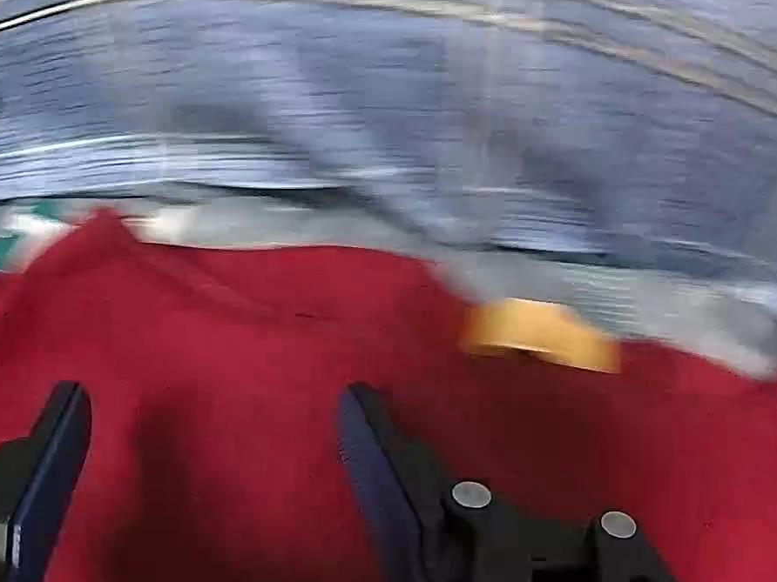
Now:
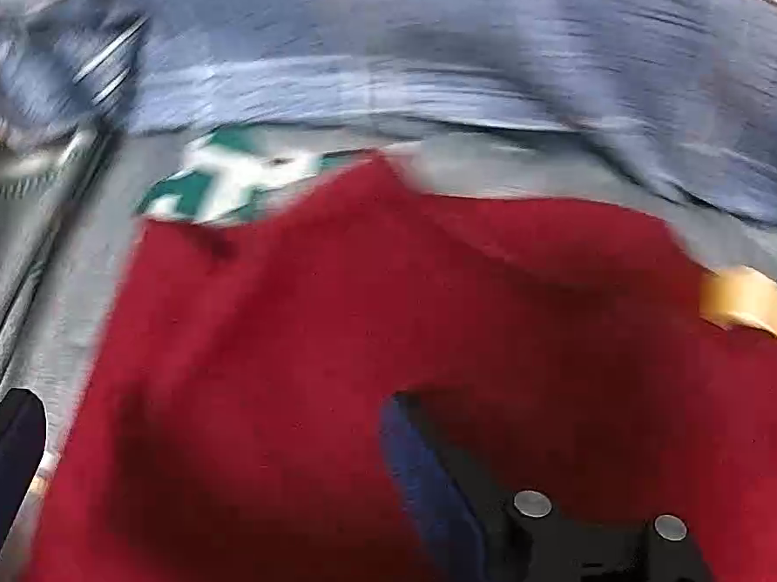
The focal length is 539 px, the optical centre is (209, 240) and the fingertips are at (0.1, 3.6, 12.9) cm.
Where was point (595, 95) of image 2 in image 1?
[351, 148]
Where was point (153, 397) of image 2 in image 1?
out of view
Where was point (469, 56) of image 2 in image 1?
[237, 125]
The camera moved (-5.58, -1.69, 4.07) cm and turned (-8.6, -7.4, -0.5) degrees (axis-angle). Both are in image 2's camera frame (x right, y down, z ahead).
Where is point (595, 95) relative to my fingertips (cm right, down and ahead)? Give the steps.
Match in image 1: (351, 148)
Lens distortion: too large to triangulate
Depth ~ 14.8 cm
Right of the camera ~ 13.5 cm
Down from the camera ~ -5.1 cm
From the fingertips = (right, down, depth) - fingertips = (13.5, -5.1, 14.8) - (0.1, 3.6, 12.9) = (13.4, -8.7, 1.9) cm
Is that point where the fingertips would close? no
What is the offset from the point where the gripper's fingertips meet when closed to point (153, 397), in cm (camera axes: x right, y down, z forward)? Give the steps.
Match in image 1: out of view, so can't triangulate
Depth ~ 14.5 cm
Right of the camera ~ -1.6 cm
Down from the camera ~ 4.4 cm
From the fingertips = (right, down, depth) - fingertips = (-1.6, 4.4, 14.5) - (0.1, 3.6, 12.9) = (-1.7, 0.8, 1.6) cm
Is that point where the fingertips would close? maybe
